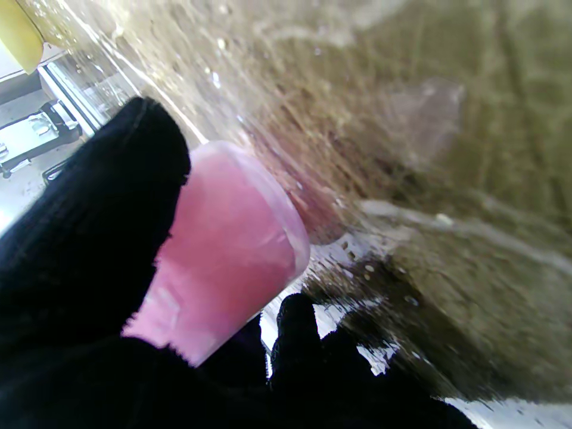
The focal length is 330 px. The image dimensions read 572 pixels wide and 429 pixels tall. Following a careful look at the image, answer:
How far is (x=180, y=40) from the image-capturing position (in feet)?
0.308

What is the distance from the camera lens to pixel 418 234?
6.5cm

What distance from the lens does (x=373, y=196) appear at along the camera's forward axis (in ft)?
0.226

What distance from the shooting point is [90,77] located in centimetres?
28.1

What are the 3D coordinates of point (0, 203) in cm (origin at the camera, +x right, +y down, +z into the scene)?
(-54.8, -2.1, 62.6)

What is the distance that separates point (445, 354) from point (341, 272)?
40 millimetres

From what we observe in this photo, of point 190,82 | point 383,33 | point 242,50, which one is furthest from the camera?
point 190,82

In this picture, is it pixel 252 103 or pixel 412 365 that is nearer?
pixel 252 103

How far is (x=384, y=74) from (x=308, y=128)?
0.085ft

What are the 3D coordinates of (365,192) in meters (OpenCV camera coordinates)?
(0.017, -0.005, 0.070)

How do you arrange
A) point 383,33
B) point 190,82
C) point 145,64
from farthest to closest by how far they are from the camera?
point 145,64 > point 190,82 > point 383,33

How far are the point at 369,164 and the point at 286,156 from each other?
0.031 m

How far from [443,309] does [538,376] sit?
0.021 meters

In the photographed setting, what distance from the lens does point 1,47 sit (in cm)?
71.2

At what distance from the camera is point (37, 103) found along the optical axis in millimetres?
725

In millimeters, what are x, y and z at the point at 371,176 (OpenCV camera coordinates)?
(17, -8, 65)

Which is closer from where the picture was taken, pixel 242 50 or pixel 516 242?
pixel 516 242

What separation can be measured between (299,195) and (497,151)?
0.203 feet

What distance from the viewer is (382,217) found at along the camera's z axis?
71 mm

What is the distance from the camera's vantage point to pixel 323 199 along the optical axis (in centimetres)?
8.7

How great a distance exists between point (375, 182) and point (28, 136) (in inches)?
33.41

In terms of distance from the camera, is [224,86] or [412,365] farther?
[412,365]

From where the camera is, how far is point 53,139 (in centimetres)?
69.4
